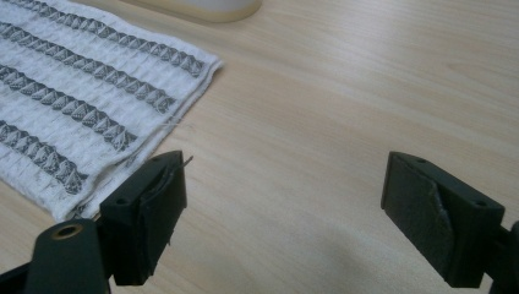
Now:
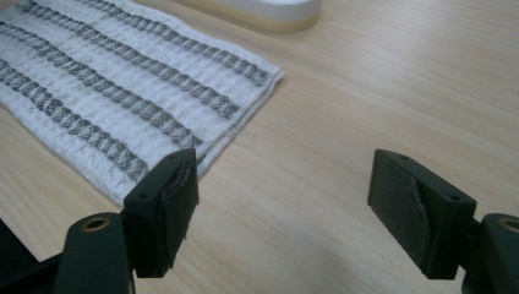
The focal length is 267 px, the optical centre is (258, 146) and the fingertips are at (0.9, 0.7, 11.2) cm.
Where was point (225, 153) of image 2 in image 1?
[162, 147]
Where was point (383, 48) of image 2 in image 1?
[337, 35]
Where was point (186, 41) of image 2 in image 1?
[123, 37]
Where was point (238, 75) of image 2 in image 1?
[175, 67]
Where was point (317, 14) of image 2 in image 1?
[258, 1]
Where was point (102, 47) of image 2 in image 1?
[32, 48]
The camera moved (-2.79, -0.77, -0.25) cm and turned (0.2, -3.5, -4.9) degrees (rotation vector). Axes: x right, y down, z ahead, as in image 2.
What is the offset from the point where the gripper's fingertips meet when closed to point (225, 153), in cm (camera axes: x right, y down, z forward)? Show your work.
Match in image 1: (162, 147)
Lens distortion: small
With the camera's turn undone = (162, 147) rotated by (-0.2, 3.5, 4.9) degrees = (180, 141)
Parallax in x = 180 − 225 = -45 px
Pixels from centre = 180 − 258 = -78 px
Depth = (focal length × move right − pixels from centre × move ahead) / parallax = (267 × (-2.79) − (-78) × (-0.25)) / (-45) = (-744.93 − 19.5) / (-45) = -764.43 / (-45) = 17.0 cm
Right of the camera = (x − centre x) × depth / focal length = (225 − 258) × 17.0 / 267 = -2.1 cm
Down from the camera = (y − centre y) × depth / focal length = (153 − 146) × 17.0 / 267 = 0.4 cm
From the fingertips = (right, down, depth) − fingertips = (-2.1, 0.4, 17.0) − (0.9, 0.7, 11.2) = (-3.0, -0.3, 5.8) cm
Is that point where the fingertips would close? no
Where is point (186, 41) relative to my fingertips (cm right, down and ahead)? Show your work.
Match in image 1: (123, 37)
Lens distortion: small
With the camera's turn undone = (123, 37) rotated by (-0.2, 3.5, 4.9) degrees = (152, 31)
Parallax in x = 152 − 186 = -34 px
Pixels from centre = 152 − 258 = -106 px
Depth = (focal length × move right − pixels from centre × move ahead) / parallax = (267 × (-2.79) − (-106) × (-0.25)) / (-34) = (-744.93 − 26.5) / (-34) = -771.43 / (-34) = 22.7 cm
Right of the camera = (x − centre x) × depth / focal length = (186 − 258) × 22.7 / 267 = -6.1 cm
Down from the camera = (y − centre y) × depth / focal length = (41 − 146) × 22.7 / 267 = -8.9 cm
From the fingertips = (right, down, depth) − fingertips = (-6.1, -8.9, 22.7) − (0.9, 0.7, 11.2) = (-7.0, -9.6, 11.5) cm
Is that point where the fingertips would close? no
